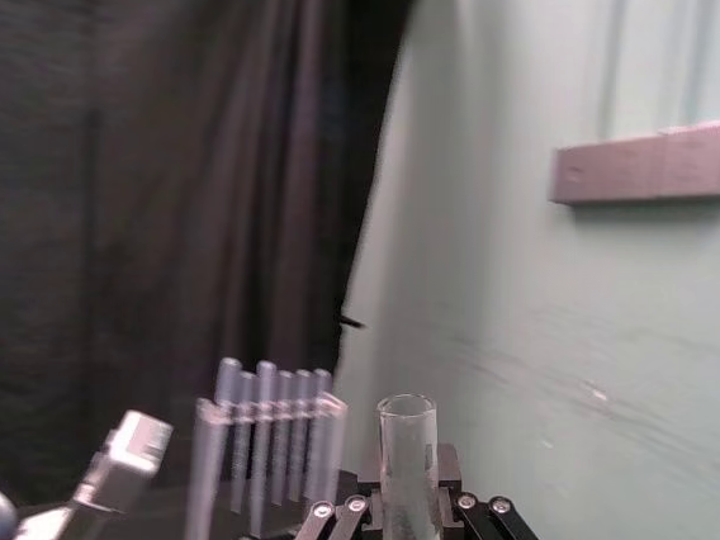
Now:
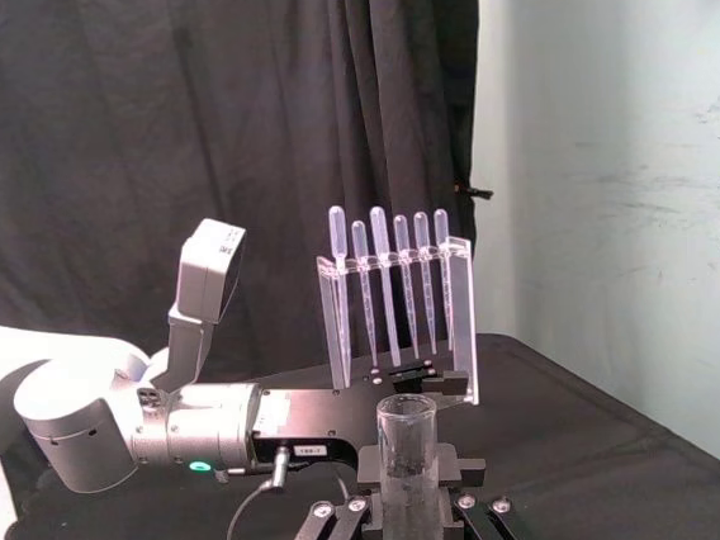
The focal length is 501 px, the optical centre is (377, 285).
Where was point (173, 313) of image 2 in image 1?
[81, 496]
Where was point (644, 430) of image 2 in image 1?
out of view
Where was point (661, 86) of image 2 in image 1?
[509, 281]
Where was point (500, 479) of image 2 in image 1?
out of view
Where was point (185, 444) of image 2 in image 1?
out of view
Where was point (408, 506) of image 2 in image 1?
moved
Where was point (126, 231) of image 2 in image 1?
out of view
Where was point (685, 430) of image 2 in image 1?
out of view
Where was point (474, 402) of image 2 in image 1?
out of view
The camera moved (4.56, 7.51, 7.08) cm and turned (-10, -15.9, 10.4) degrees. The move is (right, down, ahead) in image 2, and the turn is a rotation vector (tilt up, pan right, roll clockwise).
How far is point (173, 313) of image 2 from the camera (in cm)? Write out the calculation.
Same point in image 1: (81, 496)
Lens distortion: small
Corrected for the turn = (81, 496) rotated by (10, 15.9, -10.4) degrees = (284, 414)
Shift in x = 284 − 173 = 111 px
Pixels from centre = 284 − 377 = -93 px
Depth = (focal length × move right − pixels from centre × move ahead) / shift = (501 × 4.56 − (-93) × 7.08) / 111 = (2284.56 − (-658.44)) / 111 = 2943 / 111 = 26.5 cm
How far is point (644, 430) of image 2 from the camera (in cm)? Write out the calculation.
Same point in image 1: out of view, so can't triangulate
Depth ≈ 49.7 cm
